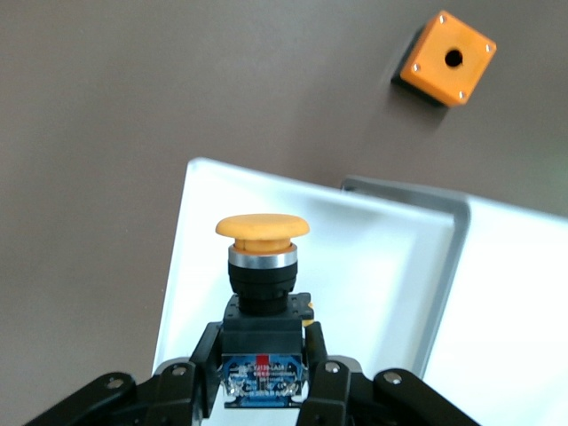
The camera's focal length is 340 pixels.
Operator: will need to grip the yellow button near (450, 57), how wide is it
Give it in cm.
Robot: 8.3
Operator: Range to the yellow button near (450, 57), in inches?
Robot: 15.5
